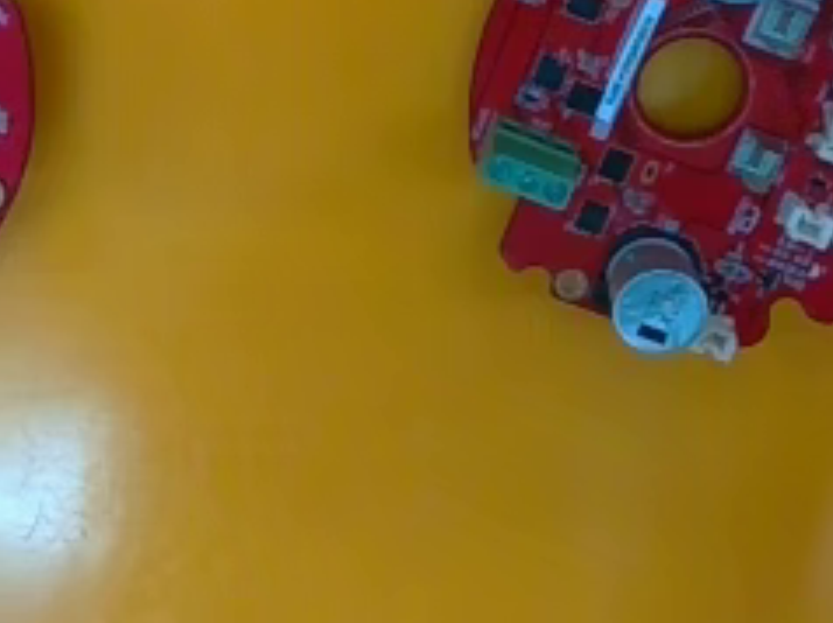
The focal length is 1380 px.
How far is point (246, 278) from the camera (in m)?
0.256
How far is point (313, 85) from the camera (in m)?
0.243
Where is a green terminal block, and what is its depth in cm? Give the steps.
Location: (516, 162)
Endpoints: (485, 145), (575, 184)
Span in the image = sqrt((575 - 485)**2 + (184 - 145)**2) = 98 px
Physical span ~ 1.6 cm
Depth = focal length * physical span / span in the image = 1380 * 1.6 / 98 = 22.5 cm
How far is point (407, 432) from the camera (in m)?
0.271
